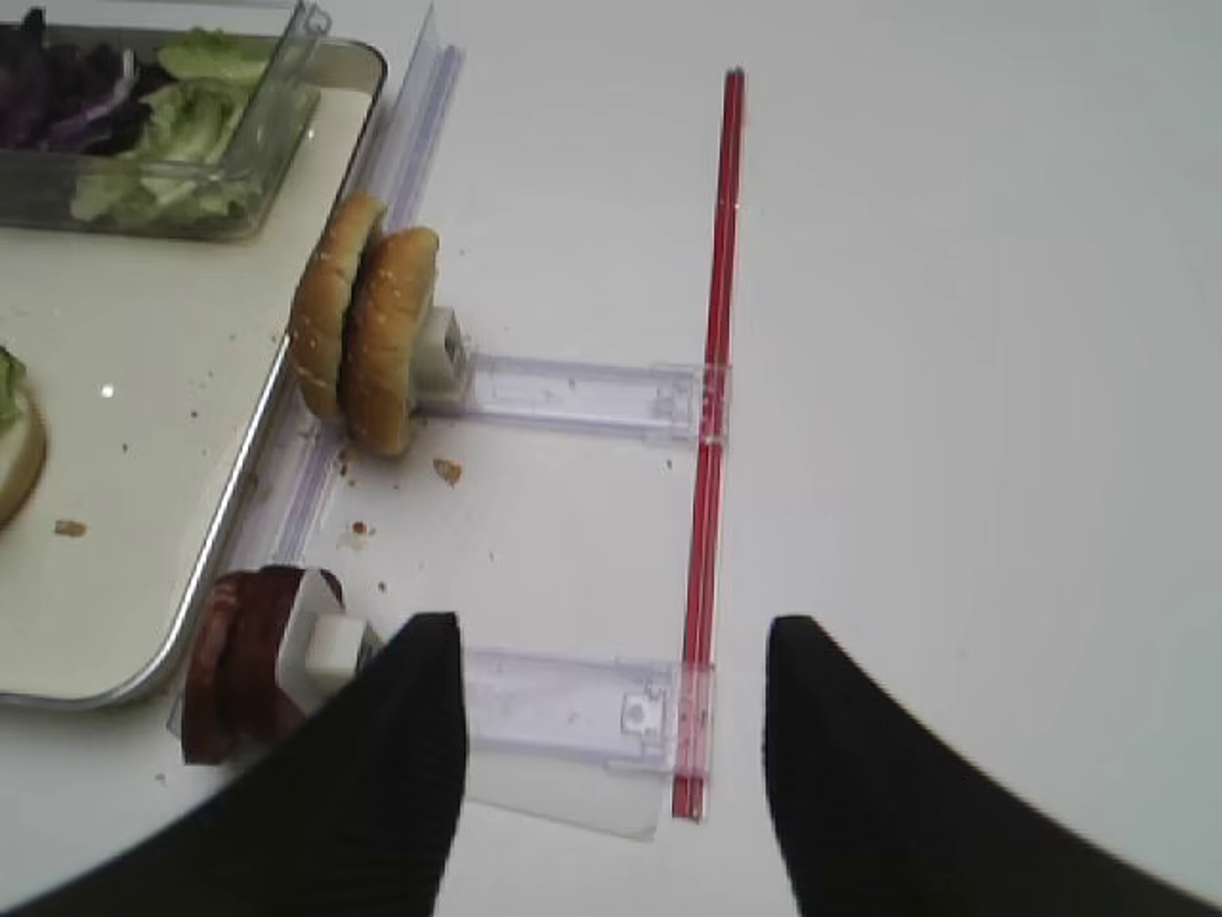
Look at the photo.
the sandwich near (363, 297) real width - 5 centimeters
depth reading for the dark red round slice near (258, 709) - 29 centimeters
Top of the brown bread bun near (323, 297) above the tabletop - 9 centimeters
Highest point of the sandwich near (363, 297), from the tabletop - 9 centimeters
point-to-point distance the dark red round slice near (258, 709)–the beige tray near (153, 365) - 20 centimeters
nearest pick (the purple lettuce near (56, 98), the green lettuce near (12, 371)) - The green lettuce
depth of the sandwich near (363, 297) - 34 centimeters
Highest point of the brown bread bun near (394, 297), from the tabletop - 8 centimeters
